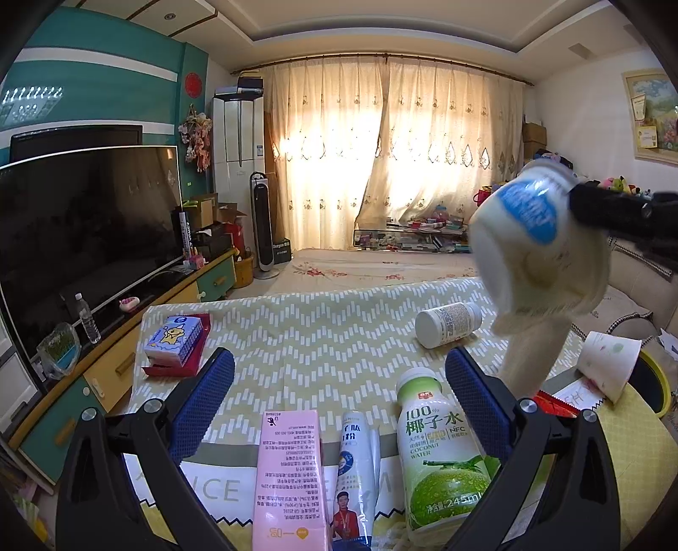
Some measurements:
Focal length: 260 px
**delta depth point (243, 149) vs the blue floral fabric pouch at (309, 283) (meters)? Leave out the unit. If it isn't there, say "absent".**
absent

**hey which is further back, point (384, 151) or the pink carton
If it isn't there, say "absent".**
point (384, 151)

